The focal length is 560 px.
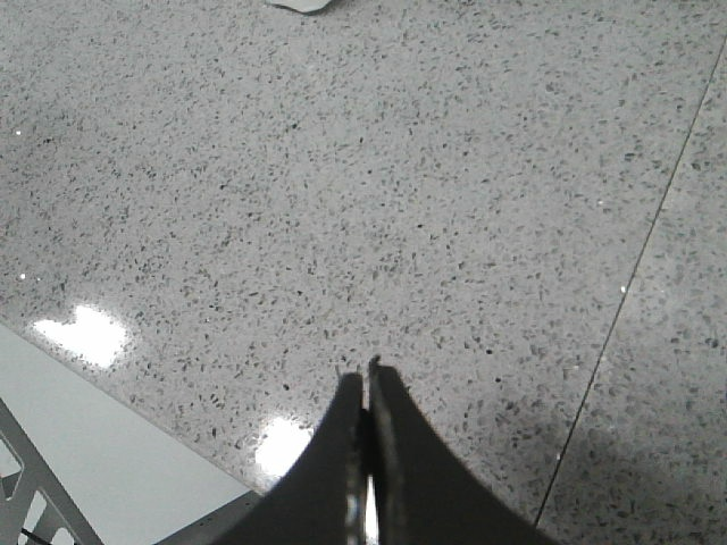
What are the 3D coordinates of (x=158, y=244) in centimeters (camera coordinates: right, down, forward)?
(-9.9, -0.7, 27.5)

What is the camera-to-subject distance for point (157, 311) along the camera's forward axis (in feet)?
0.85

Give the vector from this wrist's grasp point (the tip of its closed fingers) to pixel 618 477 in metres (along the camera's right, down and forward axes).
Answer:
(0.079, 0.037, 0.062)

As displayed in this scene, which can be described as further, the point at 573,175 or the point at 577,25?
the point at 577,25

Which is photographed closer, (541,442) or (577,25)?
(541,442)

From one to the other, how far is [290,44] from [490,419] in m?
0.22

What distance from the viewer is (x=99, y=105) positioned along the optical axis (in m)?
0.33

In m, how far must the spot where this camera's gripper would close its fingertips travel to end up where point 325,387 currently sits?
0.11

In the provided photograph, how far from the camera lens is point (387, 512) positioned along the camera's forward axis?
0.07 meters

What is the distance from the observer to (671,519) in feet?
0.56

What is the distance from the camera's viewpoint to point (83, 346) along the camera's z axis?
10.45 inches

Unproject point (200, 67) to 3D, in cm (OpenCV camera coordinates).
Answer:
(-8.9, -10.8, 31.5)

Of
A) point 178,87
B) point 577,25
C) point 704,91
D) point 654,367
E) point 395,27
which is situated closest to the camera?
point 654,367

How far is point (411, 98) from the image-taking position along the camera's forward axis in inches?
10.31

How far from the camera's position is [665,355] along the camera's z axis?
0.19 m

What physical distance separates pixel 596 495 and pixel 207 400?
15.0 centimetres

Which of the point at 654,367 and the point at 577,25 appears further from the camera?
the point at 577,25

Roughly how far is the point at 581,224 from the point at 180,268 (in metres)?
0.18

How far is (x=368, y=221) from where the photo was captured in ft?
0.80

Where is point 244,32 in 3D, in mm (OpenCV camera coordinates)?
(-64, -127, 315)

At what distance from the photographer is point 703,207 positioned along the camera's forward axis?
0.664ft

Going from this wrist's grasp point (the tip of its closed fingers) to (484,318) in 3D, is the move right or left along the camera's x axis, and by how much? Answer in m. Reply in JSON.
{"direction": "right", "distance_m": 0.044}

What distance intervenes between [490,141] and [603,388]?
11.0 cm

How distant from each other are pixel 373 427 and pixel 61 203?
0.28m

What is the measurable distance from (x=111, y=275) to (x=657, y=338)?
0.785ft

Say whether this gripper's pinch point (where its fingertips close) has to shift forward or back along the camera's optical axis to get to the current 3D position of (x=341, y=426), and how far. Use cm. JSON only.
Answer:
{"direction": "back", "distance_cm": 2.7}

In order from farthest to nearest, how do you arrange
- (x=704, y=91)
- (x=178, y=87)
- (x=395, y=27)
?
(x=178, y=87)
(x=395, y=27)
(x=704, y=91)
